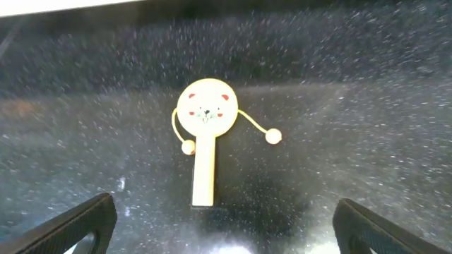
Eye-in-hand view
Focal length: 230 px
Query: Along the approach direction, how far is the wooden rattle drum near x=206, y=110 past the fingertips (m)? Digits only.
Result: 0.104
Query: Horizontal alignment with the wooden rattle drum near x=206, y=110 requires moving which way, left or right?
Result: left
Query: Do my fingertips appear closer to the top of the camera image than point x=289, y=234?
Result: yes
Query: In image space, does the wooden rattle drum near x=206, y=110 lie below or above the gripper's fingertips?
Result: above
